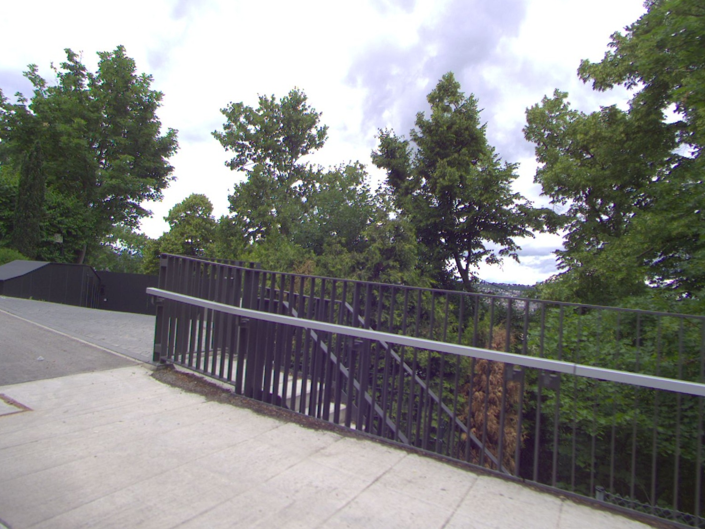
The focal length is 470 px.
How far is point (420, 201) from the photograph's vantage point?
20131mm

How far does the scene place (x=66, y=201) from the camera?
16417 millimetres

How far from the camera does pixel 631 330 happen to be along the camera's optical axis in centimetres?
739

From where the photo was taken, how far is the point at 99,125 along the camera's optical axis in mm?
20017

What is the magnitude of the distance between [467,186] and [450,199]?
1.88 metres

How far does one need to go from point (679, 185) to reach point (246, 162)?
22.9 metres

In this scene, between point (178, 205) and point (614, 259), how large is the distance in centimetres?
3489

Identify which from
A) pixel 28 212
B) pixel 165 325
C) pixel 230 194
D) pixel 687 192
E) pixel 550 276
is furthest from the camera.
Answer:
pixel 230 194

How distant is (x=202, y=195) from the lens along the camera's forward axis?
40.0 metres

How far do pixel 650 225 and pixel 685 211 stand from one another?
16.9 feet

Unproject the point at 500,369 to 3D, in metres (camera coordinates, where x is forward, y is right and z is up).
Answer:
(7.97, 2.51, -1.72)

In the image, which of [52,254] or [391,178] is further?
[391,178]

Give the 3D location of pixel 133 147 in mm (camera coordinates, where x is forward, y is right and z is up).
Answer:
(18076, -8561, 4396)

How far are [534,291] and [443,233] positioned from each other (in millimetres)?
5081

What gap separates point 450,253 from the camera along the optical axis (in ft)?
73.5

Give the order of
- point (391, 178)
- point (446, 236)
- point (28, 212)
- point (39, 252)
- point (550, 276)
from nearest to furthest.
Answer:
point (28, 212) < point (39, 252) < point (550, 276) < point (446, 236) < point (391, 178)

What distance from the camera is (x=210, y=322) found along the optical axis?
510cm

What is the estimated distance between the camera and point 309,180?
31.1 meters

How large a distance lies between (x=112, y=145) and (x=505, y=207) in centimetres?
1654

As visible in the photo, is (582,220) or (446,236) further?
(582,220)

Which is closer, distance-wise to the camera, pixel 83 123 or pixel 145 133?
pixel 83 123

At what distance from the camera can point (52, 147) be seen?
17.2 meters

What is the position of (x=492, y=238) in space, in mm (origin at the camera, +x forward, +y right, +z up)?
(18829, 5588, 996)
